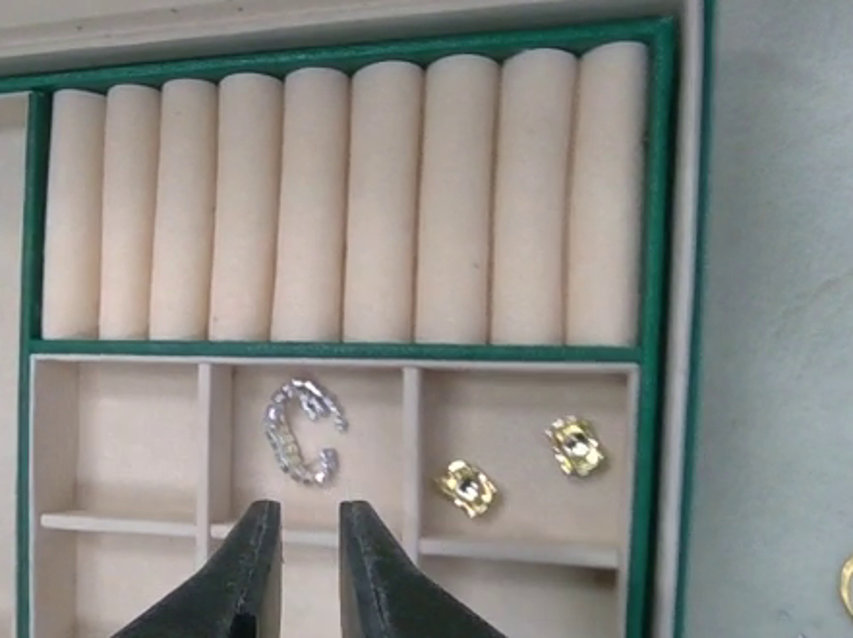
Query: In the photo, is the gold stud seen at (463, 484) further right or further left than the box seen at (37, 466)?
Result: right
Query: Would advancing the gripper 3 cm along its pointing direction carry the fingertips beyond the point level with the box seen at (37, 466)? Answer yes or no.
Result: No
